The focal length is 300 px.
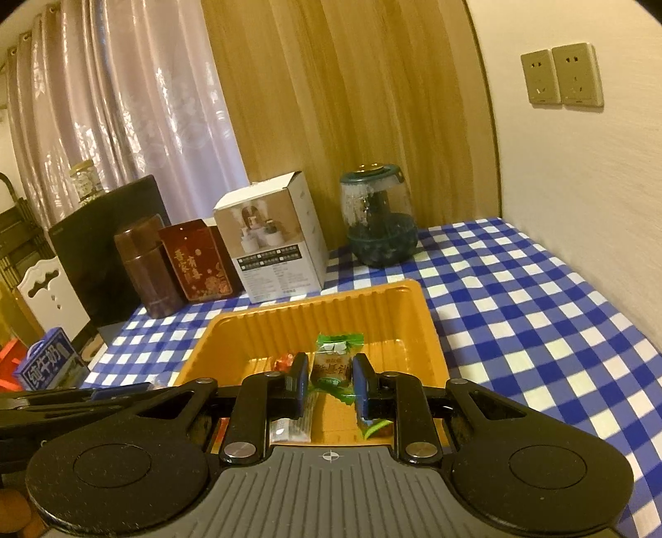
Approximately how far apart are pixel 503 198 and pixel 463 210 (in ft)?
0.333

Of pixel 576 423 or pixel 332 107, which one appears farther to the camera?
pixel 332 107

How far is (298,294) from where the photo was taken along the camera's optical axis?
531 mm

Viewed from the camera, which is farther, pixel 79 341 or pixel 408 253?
pixel 79 341

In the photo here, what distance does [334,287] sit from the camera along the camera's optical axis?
1.701 ft

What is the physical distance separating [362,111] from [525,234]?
0.399 m

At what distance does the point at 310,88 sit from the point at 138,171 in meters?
1.312

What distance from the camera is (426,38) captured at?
430 mm

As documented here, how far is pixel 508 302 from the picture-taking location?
0.370 meters

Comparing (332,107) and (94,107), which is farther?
(94,107)

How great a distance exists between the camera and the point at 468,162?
1.823 feet

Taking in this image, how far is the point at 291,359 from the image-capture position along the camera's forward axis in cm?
36.5

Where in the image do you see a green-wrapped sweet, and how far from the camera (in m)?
[333,364], 0.141 m

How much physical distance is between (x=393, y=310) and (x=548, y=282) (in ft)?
0.823

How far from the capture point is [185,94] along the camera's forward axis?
1.176 m

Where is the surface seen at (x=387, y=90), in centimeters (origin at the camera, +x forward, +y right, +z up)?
(48.9, 10.6, 36.5)

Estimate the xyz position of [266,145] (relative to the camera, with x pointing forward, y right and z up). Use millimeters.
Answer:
(540, -123, 268)

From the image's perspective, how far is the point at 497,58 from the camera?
39.6 cm
